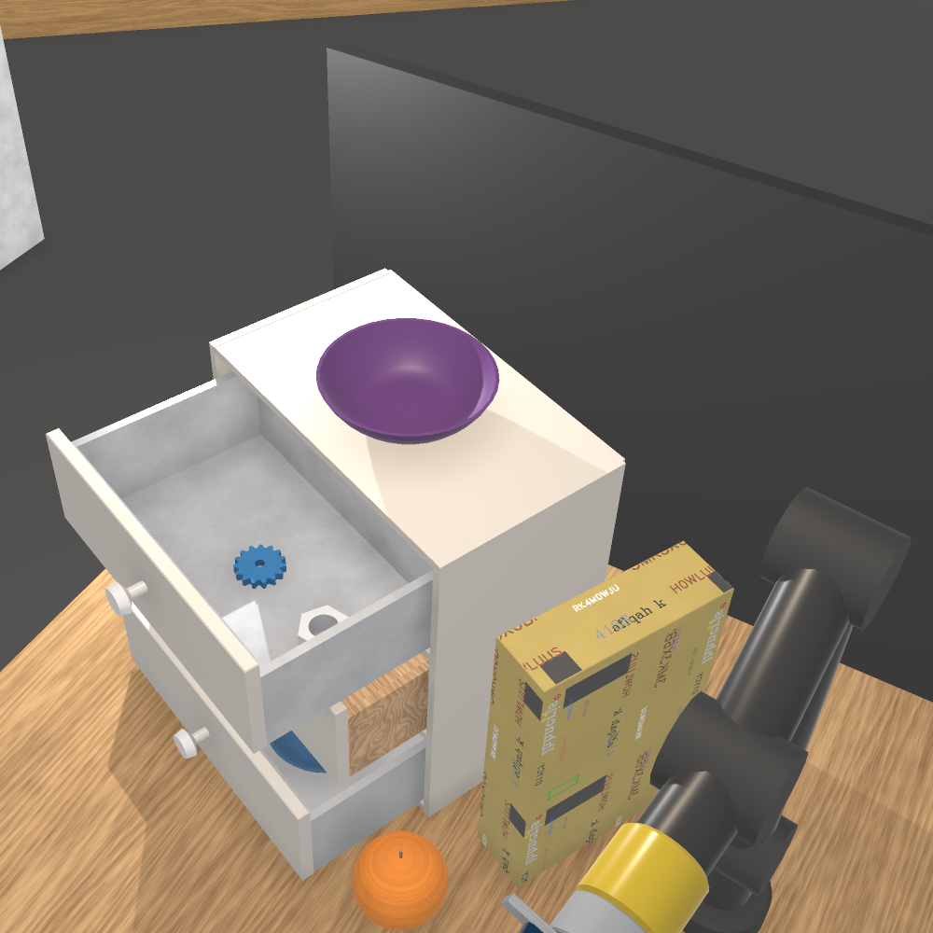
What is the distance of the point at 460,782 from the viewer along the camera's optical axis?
4.097 ft

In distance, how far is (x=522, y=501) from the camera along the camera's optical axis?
1063mm

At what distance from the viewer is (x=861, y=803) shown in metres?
1.28

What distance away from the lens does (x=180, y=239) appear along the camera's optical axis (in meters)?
3.20

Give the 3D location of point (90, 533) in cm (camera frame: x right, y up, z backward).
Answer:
(-31.7, -5.6, -113.1)

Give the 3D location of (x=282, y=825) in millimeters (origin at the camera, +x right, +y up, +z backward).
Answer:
(-160, -311, -1162)

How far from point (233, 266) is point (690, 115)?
1.41 m

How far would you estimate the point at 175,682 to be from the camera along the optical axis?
4.100 ft

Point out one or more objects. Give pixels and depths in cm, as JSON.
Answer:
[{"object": "box", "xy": [593, 706], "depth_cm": 106.4}]

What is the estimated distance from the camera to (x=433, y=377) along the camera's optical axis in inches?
45.58

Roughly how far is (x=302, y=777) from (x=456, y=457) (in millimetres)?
372

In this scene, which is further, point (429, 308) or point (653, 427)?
point (653, 427)

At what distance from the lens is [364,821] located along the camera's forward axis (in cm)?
120.1

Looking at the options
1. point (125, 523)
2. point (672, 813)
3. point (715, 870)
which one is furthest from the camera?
point (715, 870)

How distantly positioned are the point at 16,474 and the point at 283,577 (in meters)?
1.64

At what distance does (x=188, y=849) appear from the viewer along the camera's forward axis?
3.984ft

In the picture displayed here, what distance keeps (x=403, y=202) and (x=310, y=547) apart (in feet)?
1.81

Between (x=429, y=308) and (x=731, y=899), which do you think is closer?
(x=731, y=899)
